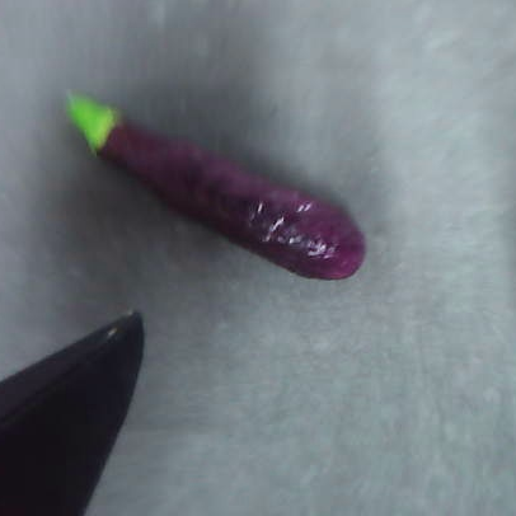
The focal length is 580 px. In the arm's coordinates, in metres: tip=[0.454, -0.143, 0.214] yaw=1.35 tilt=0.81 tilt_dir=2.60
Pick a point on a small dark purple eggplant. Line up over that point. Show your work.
Small dark purple eggplant: pixel (230, 198)
Spot straight below the gripper: (224, 400)
Error right in the image ≈ -0.010 m
Error up in the image ≈ 0.097 m
Image right, in the arm's axes = (cos(yaw), sin(yaw)) = (cos(1.35), sin(1.35)) = (0.219, 0.976)
Image up, in the arm's axes = (-sin(yaw), cos(yaw)) = (-0.976, 0.219)
Move = error right * image right + error up * image up = -0.010 * (0.219, 0.976) + 0.097 * (-0.976, 0.219) = (-0.097, 0.011) m
Goal = tip + move = (0.454, -0.143) + (-0.097, 0.011) = (0.357, -0.132) m
Distance to move = sqrt((-0.097)^2 + 0.011^2) = 0.098 m
Lined up before the move (within 0.02 m)? 0.098 >= 0.02, so no
